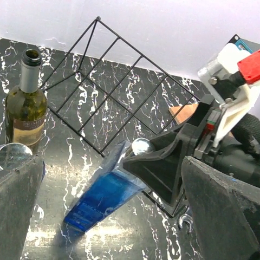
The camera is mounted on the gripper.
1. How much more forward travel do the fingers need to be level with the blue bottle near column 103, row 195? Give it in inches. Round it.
Roughly 3 in ahead of the tips.
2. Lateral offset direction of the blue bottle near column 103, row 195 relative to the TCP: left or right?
The blue bottle near column 103, row 195? left.
